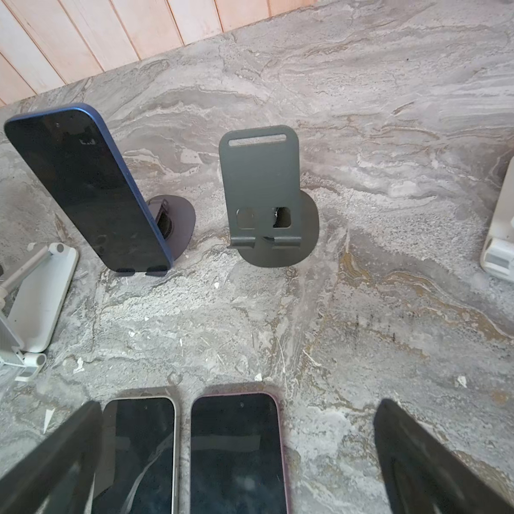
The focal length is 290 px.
Q: Suppose a half-photo thumbnail must include the blue phone at (91, 191). Which half, right or left, should it show?
A) left B) right
A: A
Q: Gripper yanks the blue phone at (91, 191) sideways, camera view: which way does it go, right or left?
A) right B) left
A: A
